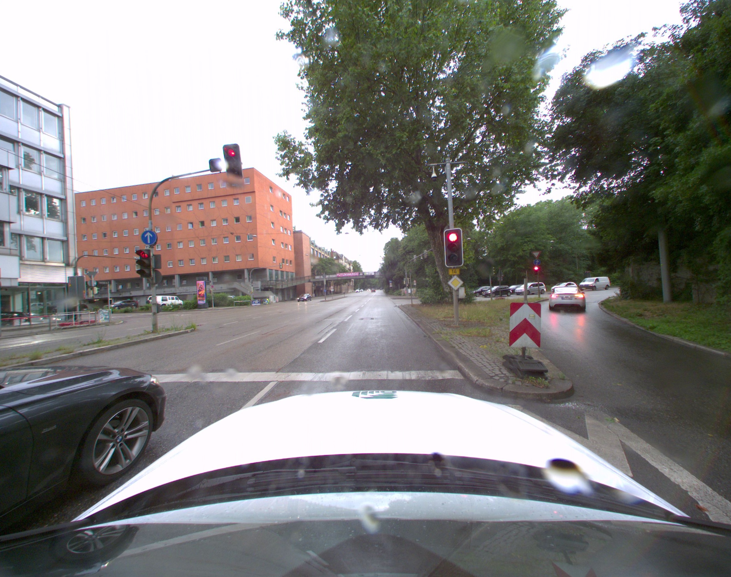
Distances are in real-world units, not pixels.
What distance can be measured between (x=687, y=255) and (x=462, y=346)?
1640cm

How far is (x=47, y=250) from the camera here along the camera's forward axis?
72.6 ft

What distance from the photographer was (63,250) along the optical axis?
76.1 feet

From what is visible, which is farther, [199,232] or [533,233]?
[199,232]

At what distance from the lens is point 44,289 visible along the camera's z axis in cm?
2363

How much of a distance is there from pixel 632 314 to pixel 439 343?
11.6 metres

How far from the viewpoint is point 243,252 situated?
56850 millimetres

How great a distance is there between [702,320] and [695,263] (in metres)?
7.18

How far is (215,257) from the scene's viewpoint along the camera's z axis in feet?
191

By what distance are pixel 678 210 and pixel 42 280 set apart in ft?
122

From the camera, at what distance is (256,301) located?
45.2 meters

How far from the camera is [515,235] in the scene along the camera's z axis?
180ft

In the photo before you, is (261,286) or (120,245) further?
(120,245)

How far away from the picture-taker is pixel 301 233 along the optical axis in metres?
78.7

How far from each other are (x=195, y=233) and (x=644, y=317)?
6931 cm

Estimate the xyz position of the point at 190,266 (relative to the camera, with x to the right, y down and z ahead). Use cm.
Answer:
(-3872, -439, 5887)

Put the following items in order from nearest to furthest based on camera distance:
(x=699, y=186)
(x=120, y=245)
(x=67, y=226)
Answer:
(x=699, y=186)
(x=67, y=226)
(x=120, y=245)

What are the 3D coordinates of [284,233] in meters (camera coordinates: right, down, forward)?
(-21.53, -13.26, 68.58)

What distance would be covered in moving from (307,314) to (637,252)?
23832 millimetres

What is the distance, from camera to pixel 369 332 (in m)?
9.78

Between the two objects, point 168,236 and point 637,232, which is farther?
point 168,236

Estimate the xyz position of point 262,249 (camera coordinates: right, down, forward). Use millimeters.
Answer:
(-22974, -7821, 58031)

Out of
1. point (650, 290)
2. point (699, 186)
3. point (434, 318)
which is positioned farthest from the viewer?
point (650, 290)
